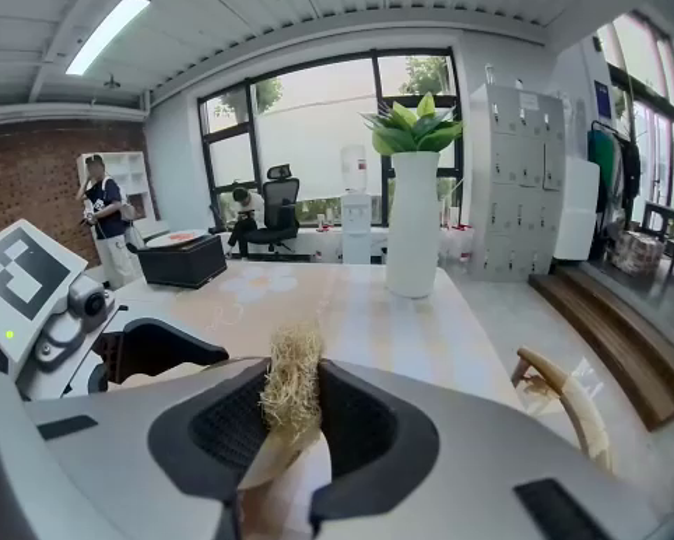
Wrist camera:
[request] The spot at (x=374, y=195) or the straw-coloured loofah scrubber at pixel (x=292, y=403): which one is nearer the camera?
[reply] straw-coloured loofah scrubber at pixel (x=292, y=403)
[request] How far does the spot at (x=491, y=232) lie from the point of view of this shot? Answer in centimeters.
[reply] 189.3
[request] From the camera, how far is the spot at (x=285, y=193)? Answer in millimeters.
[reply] 2371
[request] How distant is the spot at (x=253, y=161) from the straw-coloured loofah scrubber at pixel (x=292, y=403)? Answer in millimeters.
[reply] 3161
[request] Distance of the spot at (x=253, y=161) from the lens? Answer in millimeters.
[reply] 2579
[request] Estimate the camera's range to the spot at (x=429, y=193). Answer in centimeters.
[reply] 29.7
